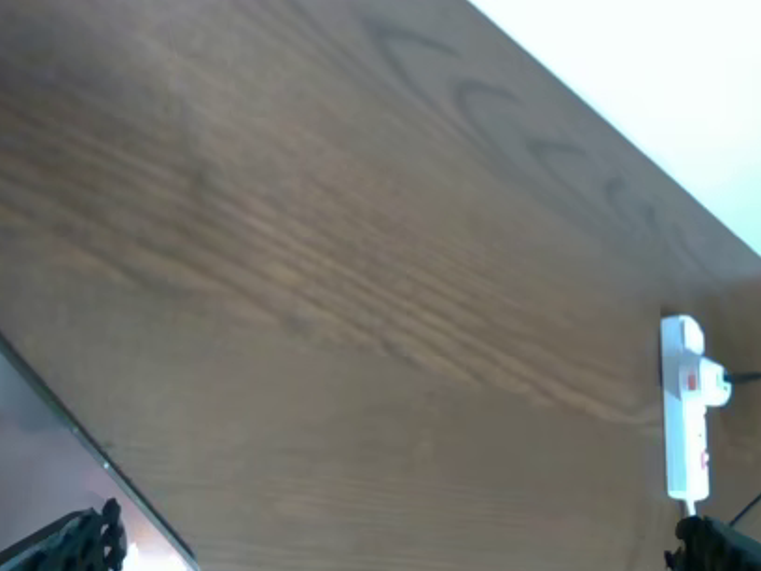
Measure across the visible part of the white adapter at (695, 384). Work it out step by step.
True size ≈ 20.2 cm
Edges: (693, 320), (701, 499)
Size in the image = √((701 - 693)² + (499 - 320)²) = 179 px
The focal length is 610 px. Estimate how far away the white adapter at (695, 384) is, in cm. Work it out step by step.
Distance = focal length · true size / size in the image = 610 · 20.2 / 179 = 68.8 cm
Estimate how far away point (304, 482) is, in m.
0.361
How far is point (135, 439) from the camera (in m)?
0.299
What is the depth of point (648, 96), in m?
0.668
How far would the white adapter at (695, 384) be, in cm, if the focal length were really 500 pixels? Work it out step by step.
Distance = focal length · true size / size in the image = 500 · 20.2 / 179 = 56.4 cm
